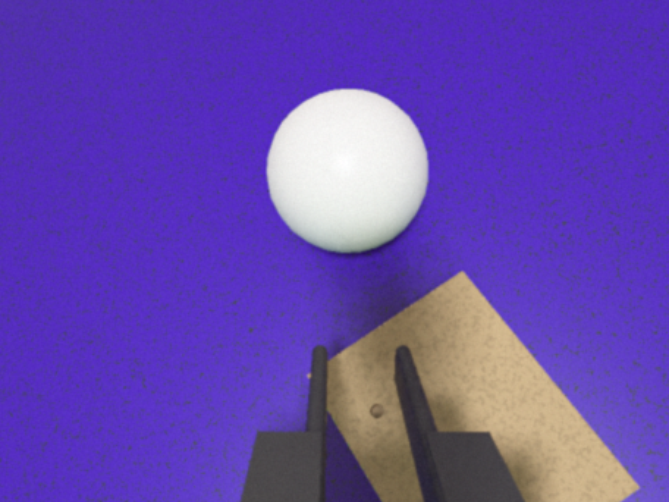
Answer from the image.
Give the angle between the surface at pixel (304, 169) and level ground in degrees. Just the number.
35

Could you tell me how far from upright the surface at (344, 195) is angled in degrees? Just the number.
42

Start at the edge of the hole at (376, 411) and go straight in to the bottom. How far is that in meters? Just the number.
0.006

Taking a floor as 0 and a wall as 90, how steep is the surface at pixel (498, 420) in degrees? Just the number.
0

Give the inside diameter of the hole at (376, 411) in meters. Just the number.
0.005

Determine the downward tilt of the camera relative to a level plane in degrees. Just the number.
65

